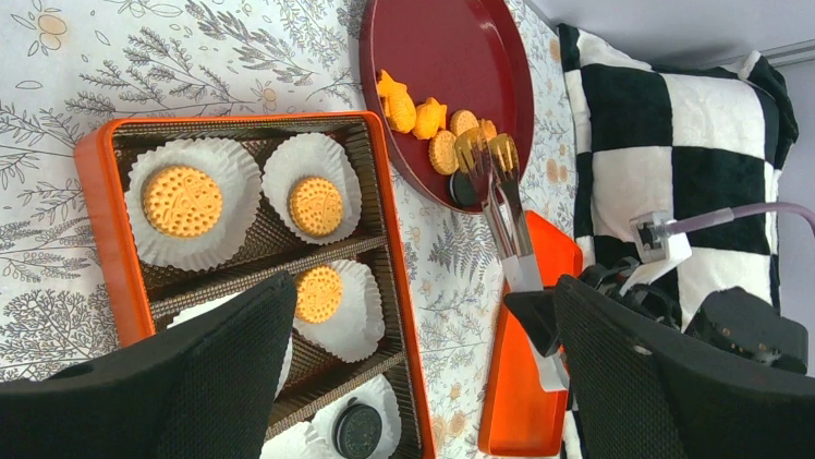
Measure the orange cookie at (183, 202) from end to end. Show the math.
Real size ≈ 4.6 cm
Edge pixels: (183, 166), (183, 237)
Size in the image = 237 - 166 = 71 px
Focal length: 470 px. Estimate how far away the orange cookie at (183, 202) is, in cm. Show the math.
Distance from the camera = focal length · real size / size in the image = 470 · 4.6 / 71 = 30.5 cm
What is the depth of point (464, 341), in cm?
55.5
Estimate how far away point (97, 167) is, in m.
0.246
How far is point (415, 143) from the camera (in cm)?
49.3
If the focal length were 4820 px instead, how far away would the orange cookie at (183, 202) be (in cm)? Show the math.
Distance from the camera = focal length · real size / size in the image = 4820 · 4.6 / 71 = 312.3 cm
